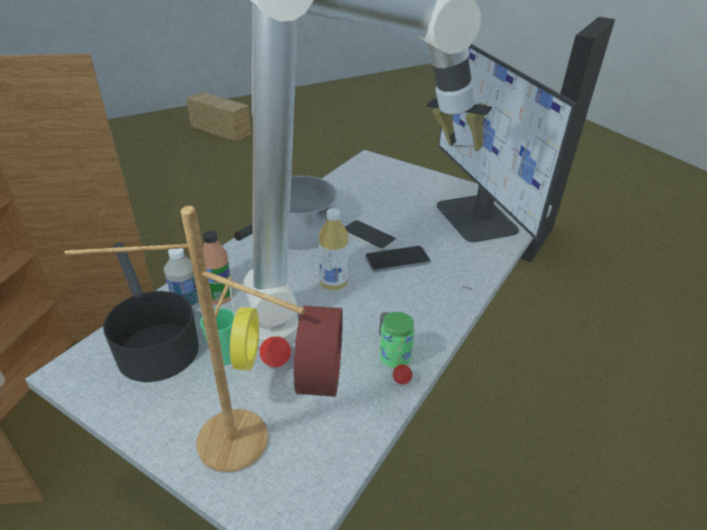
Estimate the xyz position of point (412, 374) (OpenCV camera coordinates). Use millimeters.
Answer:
(115, 214, 1048)

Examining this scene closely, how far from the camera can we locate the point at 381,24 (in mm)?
844

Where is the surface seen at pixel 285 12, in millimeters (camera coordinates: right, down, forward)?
(-97, -357, 756)

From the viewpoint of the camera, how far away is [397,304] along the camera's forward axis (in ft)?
4.103

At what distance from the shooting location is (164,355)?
1.020 m

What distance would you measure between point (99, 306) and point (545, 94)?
72.96 inches

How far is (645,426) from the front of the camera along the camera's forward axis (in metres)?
1.999

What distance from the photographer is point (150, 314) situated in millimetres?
1151

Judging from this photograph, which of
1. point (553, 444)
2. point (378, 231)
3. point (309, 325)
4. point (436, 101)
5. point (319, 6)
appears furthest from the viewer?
point (553, 444)

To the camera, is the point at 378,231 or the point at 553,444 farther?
the point at 553,444

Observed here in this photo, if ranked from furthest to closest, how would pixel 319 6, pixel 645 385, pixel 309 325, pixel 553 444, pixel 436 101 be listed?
pixel 645 385 → pixel 553 444 → pixel 436 101 → pixel 319 6 → pixel 309 325

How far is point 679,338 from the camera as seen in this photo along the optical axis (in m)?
2.372

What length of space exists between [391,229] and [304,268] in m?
0.295

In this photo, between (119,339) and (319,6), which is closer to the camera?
(319,6)

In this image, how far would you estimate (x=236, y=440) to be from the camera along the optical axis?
0.936m

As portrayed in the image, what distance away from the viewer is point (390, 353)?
1.067 metres

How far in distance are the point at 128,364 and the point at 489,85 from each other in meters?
1.068

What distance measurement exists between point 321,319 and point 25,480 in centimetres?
151.7

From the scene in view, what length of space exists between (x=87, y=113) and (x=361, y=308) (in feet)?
3.773

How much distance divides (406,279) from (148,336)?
610 mm

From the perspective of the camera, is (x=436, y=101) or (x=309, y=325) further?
(x=436, y=101)

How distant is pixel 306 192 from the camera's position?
1.525 metres

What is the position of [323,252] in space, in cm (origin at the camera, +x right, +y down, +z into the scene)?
(-7.0, -2.9, 122.8)
